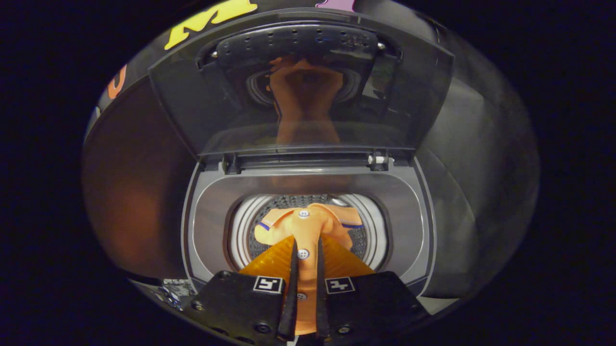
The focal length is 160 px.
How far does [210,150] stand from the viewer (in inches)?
9.26

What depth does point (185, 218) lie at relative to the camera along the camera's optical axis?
0.181 m

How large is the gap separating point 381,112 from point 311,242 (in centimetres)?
20.6

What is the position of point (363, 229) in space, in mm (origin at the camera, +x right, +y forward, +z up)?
(80, 221, -100)

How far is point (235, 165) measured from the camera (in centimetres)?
24.2

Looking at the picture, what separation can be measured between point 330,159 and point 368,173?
6.6cm

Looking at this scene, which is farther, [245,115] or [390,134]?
[390,134]

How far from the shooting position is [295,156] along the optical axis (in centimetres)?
25.1

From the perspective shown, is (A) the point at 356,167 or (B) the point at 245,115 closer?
(B) the point at 245,115

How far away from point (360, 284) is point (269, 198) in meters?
0.227

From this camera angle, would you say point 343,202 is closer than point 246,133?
No

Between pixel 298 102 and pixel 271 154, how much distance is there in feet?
0.357

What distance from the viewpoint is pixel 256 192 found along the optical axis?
0.863 feet

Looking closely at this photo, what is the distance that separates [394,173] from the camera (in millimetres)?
230

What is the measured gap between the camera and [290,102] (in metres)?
0.177

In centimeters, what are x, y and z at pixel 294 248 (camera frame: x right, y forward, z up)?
(-1.5, 11.6, -7.1)

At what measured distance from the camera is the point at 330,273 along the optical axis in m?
0.080
